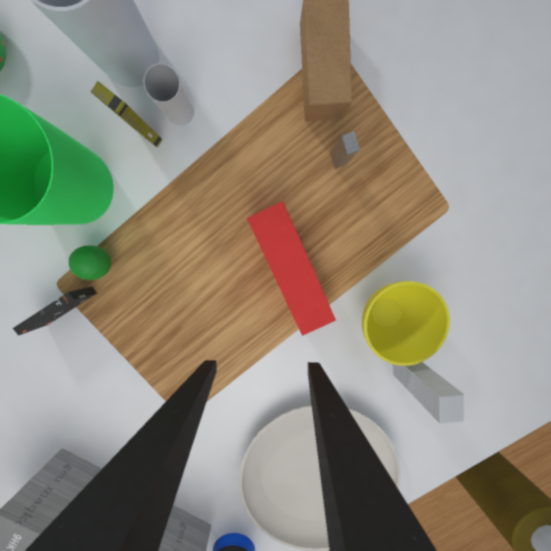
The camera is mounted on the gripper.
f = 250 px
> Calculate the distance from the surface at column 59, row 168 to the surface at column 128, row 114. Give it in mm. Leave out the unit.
75
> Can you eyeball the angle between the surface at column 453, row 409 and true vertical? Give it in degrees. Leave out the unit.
90
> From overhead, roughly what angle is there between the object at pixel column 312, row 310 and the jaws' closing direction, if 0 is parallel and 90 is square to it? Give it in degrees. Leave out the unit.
65
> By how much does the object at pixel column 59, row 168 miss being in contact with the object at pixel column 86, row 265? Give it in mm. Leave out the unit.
26
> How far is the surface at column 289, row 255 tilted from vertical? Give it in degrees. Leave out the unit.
90
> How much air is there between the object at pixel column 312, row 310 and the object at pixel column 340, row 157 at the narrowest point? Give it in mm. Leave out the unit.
79
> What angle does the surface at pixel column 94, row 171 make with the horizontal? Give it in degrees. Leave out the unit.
85
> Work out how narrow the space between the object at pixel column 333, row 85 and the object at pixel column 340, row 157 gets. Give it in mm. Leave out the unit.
34
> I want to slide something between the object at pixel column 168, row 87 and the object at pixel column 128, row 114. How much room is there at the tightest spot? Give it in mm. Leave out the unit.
21
